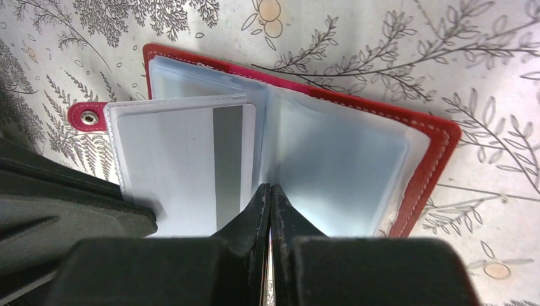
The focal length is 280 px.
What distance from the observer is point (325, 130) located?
0.115m

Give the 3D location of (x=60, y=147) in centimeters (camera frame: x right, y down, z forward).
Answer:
(-20.5, -0.8, 26.2)

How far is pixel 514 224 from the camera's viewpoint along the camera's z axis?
0.108 m

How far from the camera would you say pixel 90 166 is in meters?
0.250

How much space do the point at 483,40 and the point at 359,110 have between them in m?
0.045

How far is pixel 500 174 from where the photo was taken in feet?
0.338

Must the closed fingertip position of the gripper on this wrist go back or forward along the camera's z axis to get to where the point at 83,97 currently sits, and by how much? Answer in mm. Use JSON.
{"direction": "forward", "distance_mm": 58}

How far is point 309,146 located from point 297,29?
4.9 cm

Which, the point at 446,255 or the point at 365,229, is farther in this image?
the point at 365,229

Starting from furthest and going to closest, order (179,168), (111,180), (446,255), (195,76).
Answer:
(111,180) > (195,76) > (179,168) > (446,255)

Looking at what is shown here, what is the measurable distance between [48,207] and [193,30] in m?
0.100

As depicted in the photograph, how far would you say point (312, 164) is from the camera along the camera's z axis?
125mm

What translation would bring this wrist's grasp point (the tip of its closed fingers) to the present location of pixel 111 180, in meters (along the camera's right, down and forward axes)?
(-0.143, 0.003, 0.094)

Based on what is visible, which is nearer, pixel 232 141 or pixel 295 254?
pixel 295 254

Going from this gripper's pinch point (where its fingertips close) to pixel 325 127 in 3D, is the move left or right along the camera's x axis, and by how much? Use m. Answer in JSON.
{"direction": "right", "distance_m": 0.023}

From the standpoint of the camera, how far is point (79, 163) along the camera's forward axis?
0.846ft

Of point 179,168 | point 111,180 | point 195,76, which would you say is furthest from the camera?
point 111,180

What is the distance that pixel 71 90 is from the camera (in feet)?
0.690

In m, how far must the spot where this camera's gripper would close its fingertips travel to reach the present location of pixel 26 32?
0.221

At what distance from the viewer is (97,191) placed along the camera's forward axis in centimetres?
11.3

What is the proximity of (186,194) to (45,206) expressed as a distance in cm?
5.1

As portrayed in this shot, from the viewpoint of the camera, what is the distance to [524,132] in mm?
94

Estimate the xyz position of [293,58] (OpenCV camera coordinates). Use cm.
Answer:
(0.9, -4.2, 12.0)

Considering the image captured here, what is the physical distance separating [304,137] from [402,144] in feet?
0.130

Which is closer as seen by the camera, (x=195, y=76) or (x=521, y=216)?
(x=521, y=216)

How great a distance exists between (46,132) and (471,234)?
1.123 feet

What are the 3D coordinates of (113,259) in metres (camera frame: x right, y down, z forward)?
(-0.019, 0.012, 0.032)
